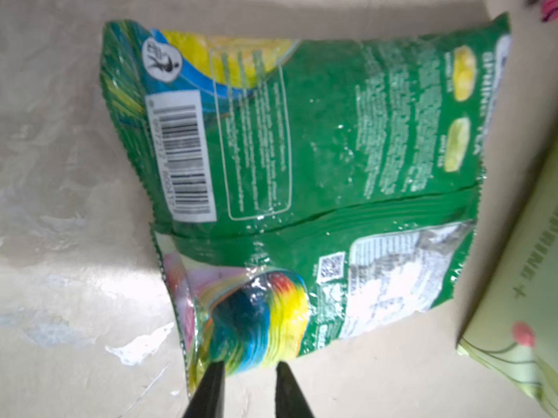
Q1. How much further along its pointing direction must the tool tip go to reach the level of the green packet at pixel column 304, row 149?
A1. Looks like 19 millimeters.

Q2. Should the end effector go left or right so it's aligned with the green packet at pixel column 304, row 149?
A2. right

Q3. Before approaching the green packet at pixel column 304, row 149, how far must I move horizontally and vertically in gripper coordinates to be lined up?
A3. Go 18 millimeters right and 71 millimeters up.

